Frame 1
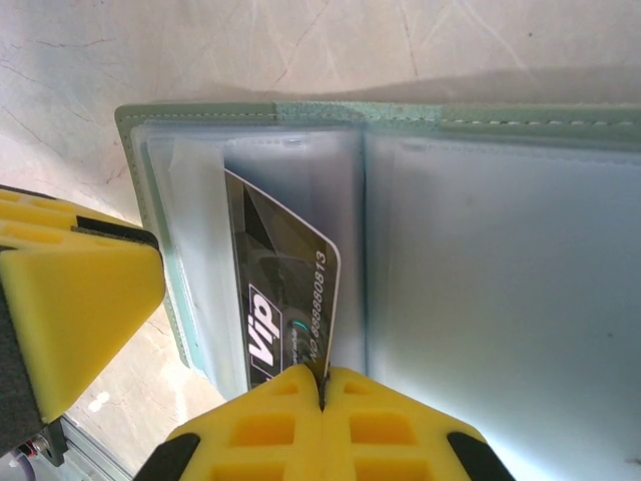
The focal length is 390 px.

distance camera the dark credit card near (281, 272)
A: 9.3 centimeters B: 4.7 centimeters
A: 9.3 centimeters
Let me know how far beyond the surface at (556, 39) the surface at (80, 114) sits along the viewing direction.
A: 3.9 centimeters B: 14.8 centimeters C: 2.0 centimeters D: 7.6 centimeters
D: 7.6 centimeters
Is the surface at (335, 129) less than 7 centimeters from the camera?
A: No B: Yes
A: No
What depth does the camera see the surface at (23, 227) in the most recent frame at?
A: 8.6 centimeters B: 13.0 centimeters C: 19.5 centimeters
A: 8.6 centimeters
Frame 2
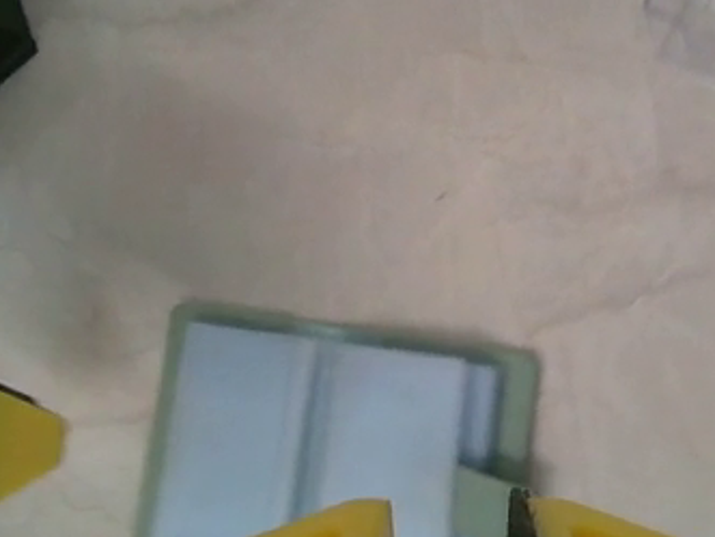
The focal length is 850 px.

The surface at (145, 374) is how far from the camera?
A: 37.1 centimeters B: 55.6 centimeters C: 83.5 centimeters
A: 37.1 centimeters
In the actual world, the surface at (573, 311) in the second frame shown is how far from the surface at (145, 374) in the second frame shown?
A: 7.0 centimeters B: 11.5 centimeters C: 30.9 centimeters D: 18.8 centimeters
D: 18.8 centimeters
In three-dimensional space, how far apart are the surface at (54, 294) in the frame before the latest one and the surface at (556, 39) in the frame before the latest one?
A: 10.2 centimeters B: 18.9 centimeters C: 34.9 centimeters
A: 10.2 centimeters
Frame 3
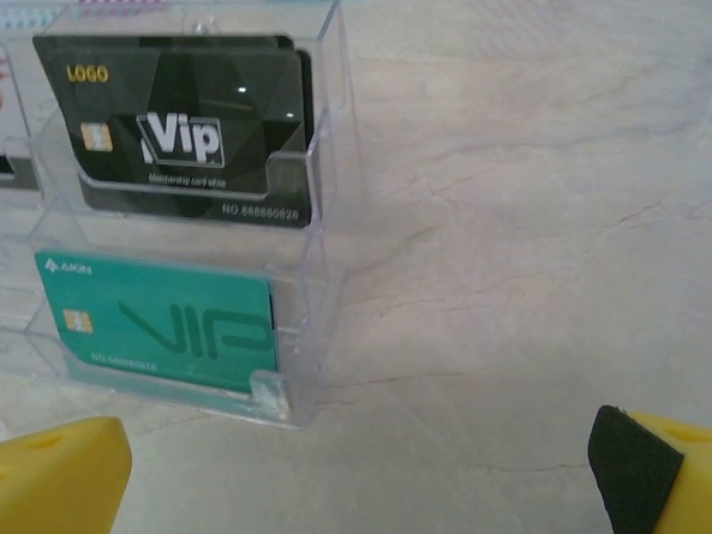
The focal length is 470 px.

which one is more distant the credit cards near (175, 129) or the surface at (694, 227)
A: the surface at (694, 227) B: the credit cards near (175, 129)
A: the surface at (694, 227)
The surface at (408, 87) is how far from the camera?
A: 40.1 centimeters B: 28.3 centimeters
B: 28.3 centimeters
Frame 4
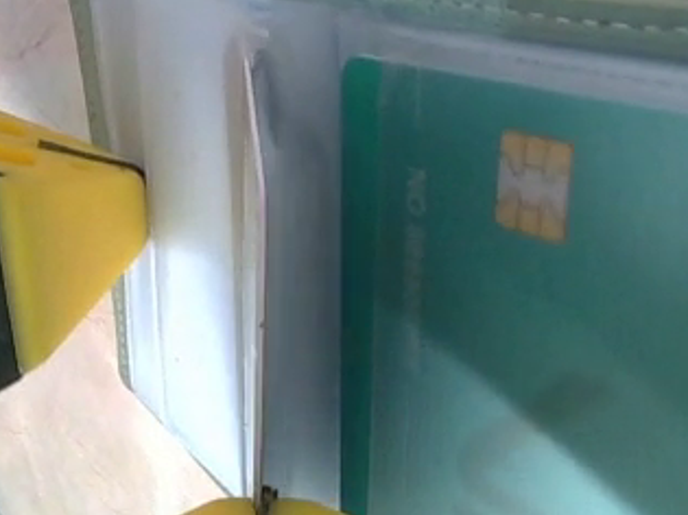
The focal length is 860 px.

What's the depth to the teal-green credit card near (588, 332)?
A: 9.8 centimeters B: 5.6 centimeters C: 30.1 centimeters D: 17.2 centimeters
A: 9.8 centimeters
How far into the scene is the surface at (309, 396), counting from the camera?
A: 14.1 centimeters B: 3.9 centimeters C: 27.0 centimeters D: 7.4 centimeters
A: 14.1 centimeters
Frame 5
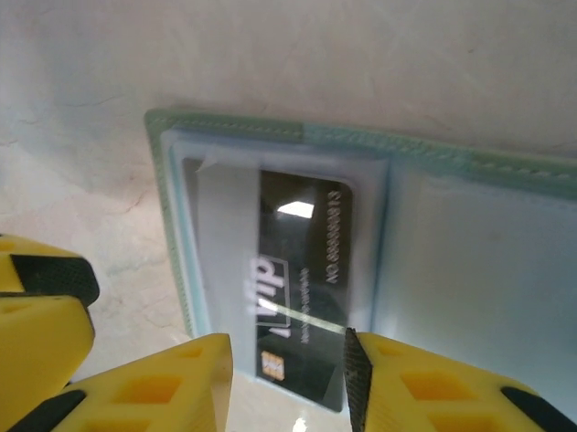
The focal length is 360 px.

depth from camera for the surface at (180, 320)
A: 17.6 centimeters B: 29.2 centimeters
A: 17.6 centimeters
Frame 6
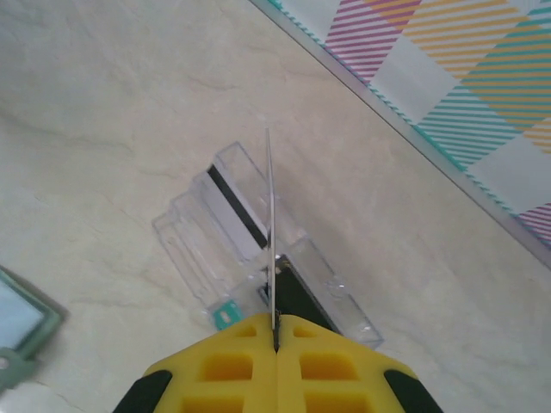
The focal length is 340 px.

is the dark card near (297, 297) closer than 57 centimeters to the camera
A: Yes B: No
A: Yes
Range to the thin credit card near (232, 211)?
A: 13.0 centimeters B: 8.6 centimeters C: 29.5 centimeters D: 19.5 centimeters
C: 29.5 centimeters
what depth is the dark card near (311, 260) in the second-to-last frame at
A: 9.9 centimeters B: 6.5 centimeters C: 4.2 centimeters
A: 9.9 centimeters
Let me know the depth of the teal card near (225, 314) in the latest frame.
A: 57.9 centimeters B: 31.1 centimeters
B: 31.1 centimeters
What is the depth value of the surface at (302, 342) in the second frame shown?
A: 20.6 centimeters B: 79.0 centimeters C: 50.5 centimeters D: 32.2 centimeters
D: 32.2 centimeters
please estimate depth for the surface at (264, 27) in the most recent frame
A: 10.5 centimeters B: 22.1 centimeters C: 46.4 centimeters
C: 46.4 centimeters
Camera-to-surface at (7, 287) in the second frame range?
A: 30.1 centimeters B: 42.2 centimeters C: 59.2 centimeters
B: 42.2 centimeters
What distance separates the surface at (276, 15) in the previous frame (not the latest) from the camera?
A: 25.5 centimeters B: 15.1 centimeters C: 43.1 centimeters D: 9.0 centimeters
D: 9.0 centimeters
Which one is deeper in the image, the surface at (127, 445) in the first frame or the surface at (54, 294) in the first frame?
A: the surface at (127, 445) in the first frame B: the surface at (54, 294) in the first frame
A: the surface at (127, 445) in the first frame
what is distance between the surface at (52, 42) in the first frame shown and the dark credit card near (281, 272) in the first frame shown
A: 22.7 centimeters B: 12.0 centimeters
B: 12.0 centimeters
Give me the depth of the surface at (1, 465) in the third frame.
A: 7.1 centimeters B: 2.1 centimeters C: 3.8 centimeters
A: 7.1 centimeters
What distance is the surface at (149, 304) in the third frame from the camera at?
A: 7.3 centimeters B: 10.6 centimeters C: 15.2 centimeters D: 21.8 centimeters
C: 15.2 centimeters
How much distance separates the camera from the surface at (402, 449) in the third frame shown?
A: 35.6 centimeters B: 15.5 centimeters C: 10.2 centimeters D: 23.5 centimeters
B: 15.5 centimeters
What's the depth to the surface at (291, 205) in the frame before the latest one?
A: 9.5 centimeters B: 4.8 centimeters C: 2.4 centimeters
A: 9.5 centimeters
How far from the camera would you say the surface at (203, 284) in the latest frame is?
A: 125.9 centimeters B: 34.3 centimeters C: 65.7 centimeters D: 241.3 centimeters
B: 34.3 centimeters
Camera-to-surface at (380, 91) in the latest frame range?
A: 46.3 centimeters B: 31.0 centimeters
A: 46.3 centimeters
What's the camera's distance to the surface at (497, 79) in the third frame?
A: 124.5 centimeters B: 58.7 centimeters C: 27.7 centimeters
C: 27.7 centimeters
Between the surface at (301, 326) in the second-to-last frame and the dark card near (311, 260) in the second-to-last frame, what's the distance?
2.6 centimeters
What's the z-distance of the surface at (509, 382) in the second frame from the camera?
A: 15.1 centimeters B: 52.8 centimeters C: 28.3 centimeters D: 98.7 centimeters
C: 28.3 centimeters
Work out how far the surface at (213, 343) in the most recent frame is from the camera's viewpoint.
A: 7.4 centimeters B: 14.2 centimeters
A: 7.4 centimeters
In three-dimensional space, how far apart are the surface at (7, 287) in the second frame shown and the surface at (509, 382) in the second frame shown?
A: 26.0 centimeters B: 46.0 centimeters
A: 26.0 centimeters
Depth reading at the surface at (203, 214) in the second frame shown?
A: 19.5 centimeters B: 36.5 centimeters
B: 36.5 centimeters
